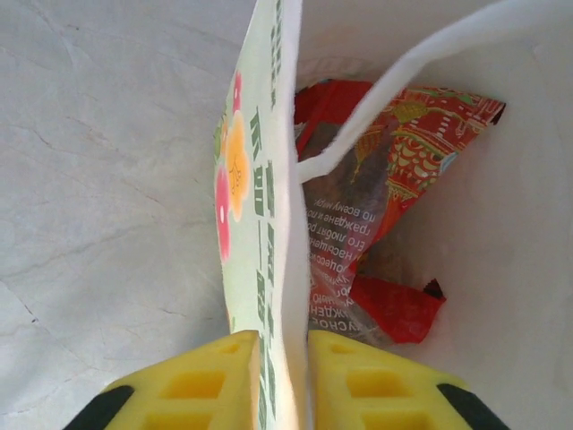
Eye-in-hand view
- gripper aim correction toward the large red snack packet located at (416, 136): 70 millimeters right; 30 millimeters up
- left/right shift for the bag located at (496, 232): 116 millimeters right
- end effector to the bag located at (496, 232) axial: 98 millimeters
